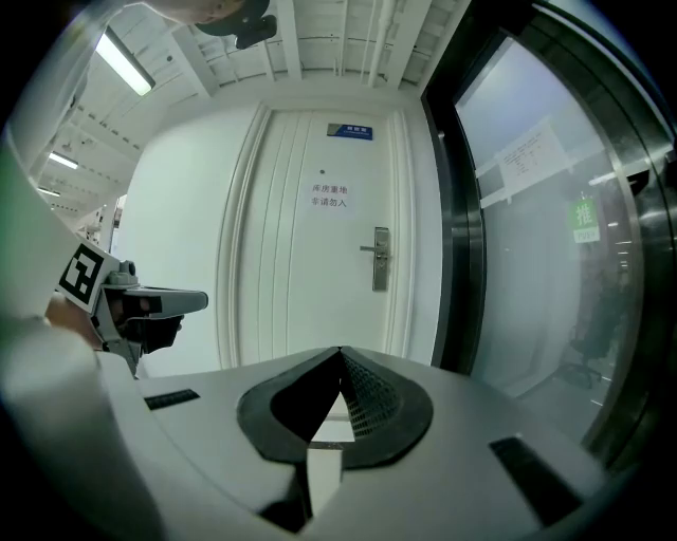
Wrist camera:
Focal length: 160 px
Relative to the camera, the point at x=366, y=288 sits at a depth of 32 in.
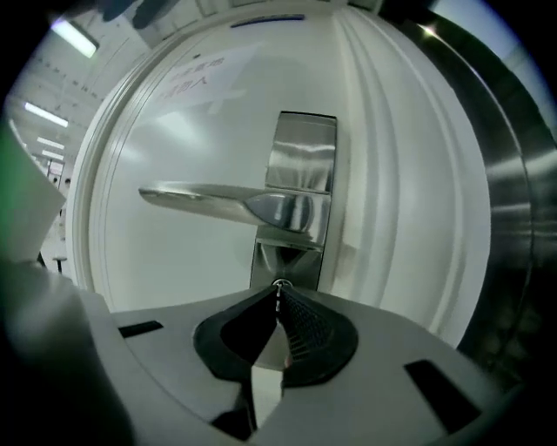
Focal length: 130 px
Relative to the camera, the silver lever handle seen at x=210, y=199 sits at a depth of 3 in.
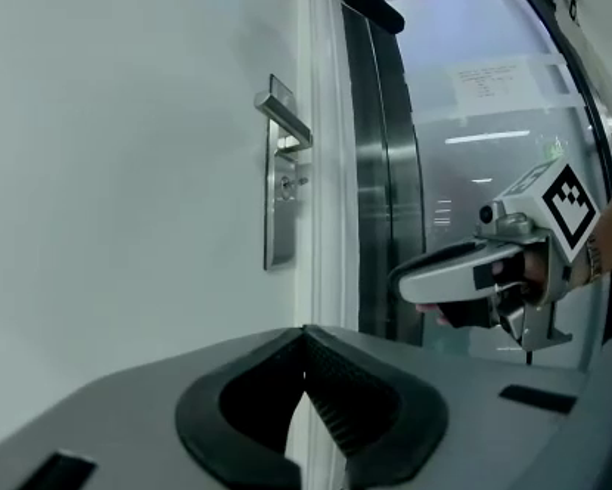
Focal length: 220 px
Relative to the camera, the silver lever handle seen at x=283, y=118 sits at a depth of 10 in.
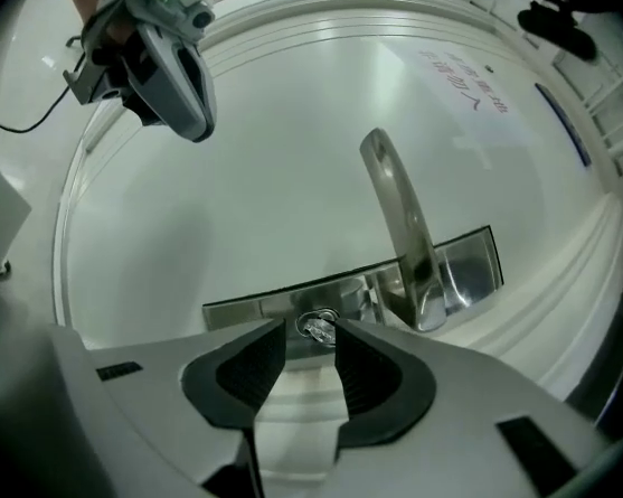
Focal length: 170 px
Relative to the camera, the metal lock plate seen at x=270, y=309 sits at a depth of 6 in.
